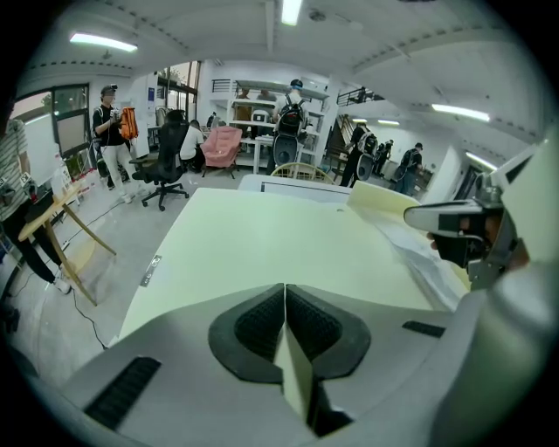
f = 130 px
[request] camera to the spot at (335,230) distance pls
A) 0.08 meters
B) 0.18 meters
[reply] B) 0.18 meters
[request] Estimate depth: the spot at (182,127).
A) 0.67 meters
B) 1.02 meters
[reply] B) 1.02 meters
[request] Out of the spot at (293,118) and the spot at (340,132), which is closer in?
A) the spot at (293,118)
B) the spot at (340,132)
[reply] A) the spot at (293,118)
